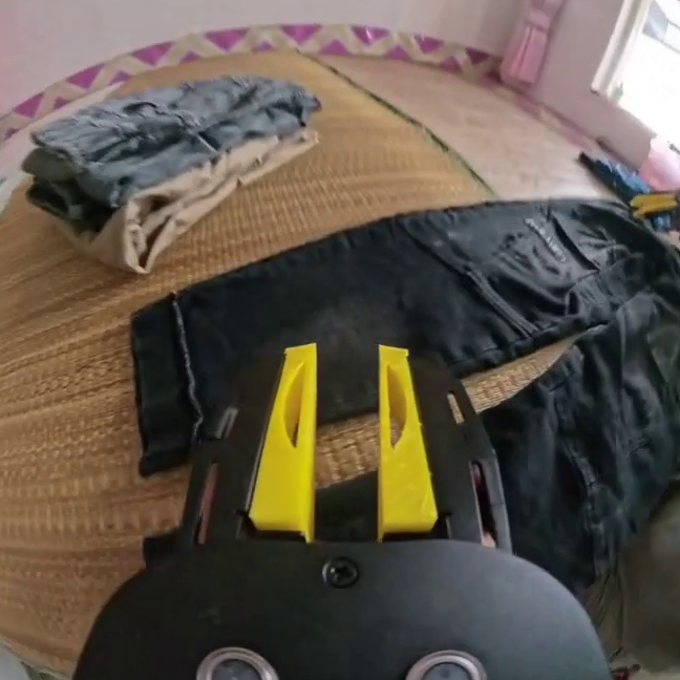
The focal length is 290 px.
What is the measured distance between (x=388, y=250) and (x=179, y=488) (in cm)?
36.2

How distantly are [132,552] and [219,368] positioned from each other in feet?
0.661

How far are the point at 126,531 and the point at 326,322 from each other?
0.968 ft

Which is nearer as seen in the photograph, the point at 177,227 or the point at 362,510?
the point at 362,510

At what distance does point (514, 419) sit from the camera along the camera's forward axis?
0.274 m

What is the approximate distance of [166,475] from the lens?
23.0cm

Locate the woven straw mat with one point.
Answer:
(34, 378)

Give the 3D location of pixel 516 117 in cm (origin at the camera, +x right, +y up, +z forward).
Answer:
(88.6, 114.0, 108.0)

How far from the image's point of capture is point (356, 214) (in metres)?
0.426

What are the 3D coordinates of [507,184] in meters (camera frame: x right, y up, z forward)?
(0.390, 0.368, 0.572)

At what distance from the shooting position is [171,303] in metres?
0.320

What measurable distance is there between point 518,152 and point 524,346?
831 millimetres

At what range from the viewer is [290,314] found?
1.054 ft

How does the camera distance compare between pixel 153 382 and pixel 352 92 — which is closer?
pixel 153 382

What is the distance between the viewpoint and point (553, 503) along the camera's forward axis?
0.754ft

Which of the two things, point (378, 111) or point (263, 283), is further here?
point (378, 111)

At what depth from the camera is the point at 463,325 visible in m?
0.330

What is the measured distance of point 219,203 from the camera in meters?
0.423
